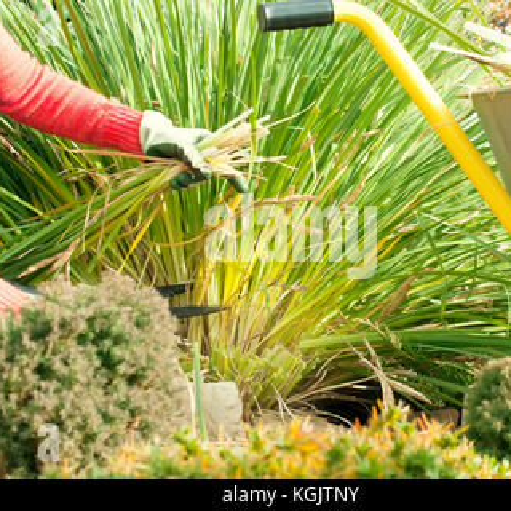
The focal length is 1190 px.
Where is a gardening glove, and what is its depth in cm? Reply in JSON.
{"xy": [179, 149], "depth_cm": 174.4}
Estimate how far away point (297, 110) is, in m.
1.953
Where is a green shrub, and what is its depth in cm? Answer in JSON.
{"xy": [320, 455], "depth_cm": 133.3}
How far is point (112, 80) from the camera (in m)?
2.007
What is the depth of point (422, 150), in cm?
212.0
